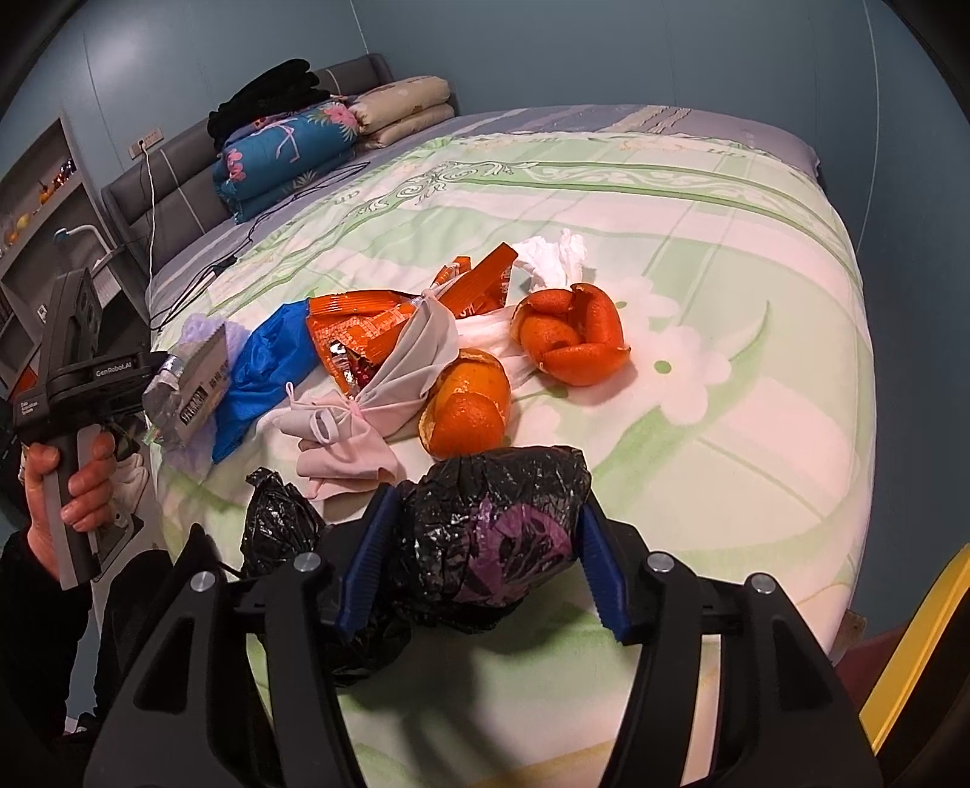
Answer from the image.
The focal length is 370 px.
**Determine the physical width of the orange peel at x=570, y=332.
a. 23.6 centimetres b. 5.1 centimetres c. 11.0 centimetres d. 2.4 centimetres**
b

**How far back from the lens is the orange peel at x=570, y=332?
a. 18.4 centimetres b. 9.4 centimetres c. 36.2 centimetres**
a

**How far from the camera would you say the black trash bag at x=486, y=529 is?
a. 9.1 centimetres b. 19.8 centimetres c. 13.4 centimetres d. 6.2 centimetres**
a

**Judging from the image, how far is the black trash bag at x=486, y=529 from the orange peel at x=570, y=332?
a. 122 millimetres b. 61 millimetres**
a

